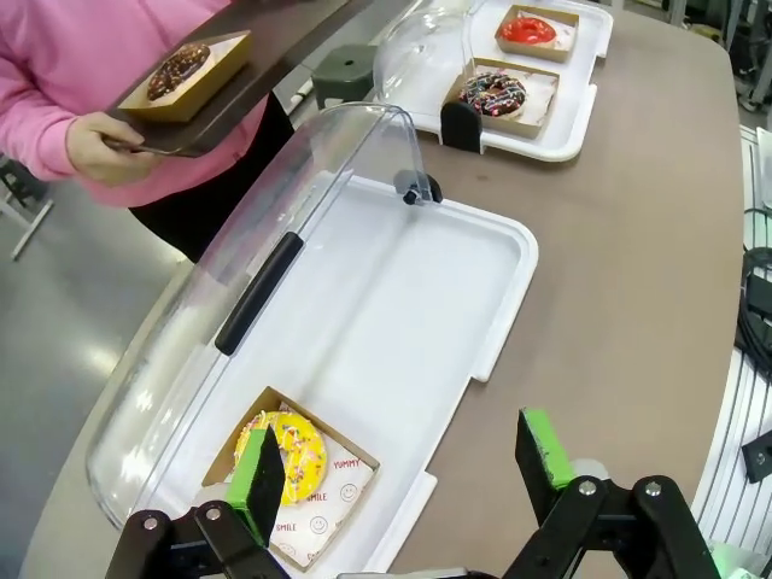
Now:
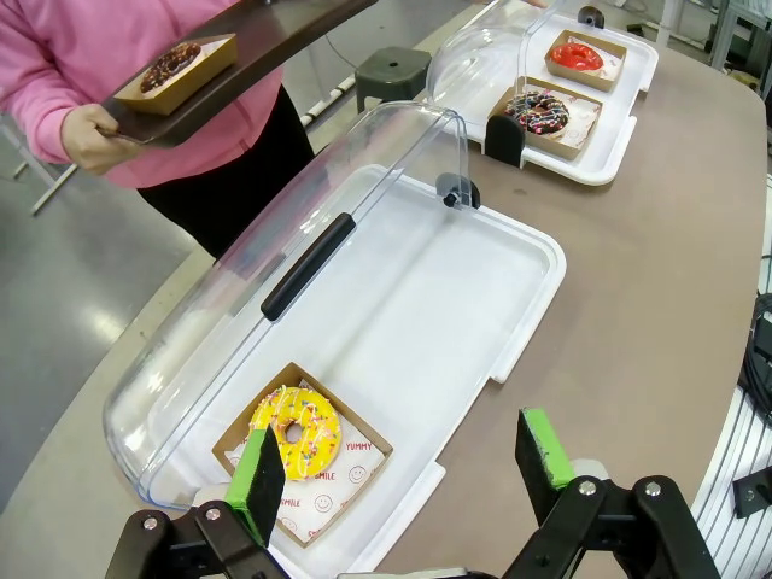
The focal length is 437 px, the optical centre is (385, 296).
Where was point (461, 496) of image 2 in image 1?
[456, 502]
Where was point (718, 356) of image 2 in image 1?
[709, 323]
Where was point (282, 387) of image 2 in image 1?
[262, 413]
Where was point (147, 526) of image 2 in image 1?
on the gripper
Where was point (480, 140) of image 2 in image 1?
[436, 130]
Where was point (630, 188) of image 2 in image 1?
[597, 159]
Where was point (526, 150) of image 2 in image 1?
[484, 134]
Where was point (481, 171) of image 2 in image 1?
[441, 162]
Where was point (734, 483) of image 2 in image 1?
[742, 448]
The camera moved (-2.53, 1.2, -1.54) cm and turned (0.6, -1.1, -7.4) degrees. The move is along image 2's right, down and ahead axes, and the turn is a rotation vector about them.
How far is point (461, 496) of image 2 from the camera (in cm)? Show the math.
Match in image 1: (456, 502)
Lens distortion: too large to triangulate
Depth by eye ≈ 38.6 cm
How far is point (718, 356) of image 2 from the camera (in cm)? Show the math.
Match in image 1: (709, 323)
Lens distortion: too large to triangulate
Depth by eye ≈ 39.9 cm
